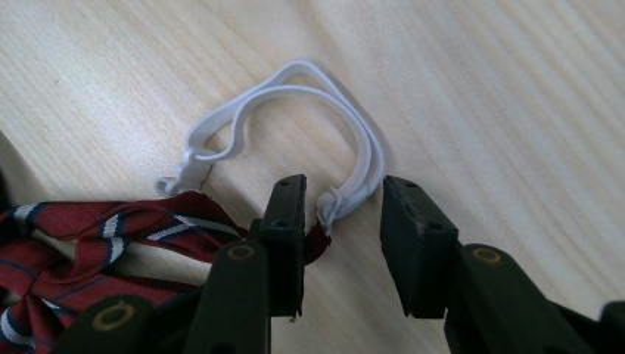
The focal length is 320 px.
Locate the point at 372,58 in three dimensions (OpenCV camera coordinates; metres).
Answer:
(0.021, -0.042, 0.114)

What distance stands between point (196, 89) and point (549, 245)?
0.141 meters

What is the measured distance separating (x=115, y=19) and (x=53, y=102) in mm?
37

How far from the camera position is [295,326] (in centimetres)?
12.1

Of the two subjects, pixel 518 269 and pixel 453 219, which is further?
pixel 453 219

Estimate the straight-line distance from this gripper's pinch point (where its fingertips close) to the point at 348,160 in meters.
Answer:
0.014

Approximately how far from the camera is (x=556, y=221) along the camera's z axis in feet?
0.384

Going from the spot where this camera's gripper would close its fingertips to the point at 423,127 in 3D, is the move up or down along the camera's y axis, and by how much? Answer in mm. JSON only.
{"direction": "up", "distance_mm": 24}

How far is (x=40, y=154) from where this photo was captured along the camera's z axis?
11.7cm

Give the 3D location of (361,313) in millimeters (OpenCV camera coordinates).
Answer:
(19, 51, 120)

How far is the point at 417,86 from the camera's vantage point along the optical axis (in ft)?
0.374

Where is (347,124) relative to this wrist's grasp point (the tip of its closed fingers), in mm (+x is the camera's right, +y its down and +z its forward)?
(4, -25, 3)

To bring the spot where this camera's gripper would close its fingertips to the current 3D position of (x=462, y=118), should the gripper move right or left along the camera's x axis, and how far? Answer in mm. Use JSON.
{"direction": "right", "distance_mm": 45}

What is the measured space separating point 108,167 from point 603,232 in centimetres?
18.3

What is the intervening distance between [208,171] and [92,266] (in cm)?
4.6

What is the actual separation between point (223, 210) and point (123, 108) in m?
0.052

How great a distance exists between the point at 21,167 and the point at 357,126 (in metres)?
0.124

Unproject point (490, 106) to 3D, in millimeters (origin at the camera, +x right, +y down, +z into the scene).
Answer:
(64, -25, 115)

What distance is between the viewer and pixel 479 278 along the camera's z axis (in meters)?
0.061

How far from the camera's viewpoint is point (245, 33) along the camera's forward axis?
0.371 ft

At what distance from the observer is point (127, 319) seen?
0.174 ft

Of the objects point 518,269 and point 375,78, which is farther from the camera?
point 375,78

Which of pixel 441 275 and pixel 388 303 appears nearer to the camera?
pixel 441 275

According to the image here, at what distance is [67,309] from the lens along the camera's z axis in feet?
0.330

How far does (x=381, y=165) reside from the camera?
0.378 feet
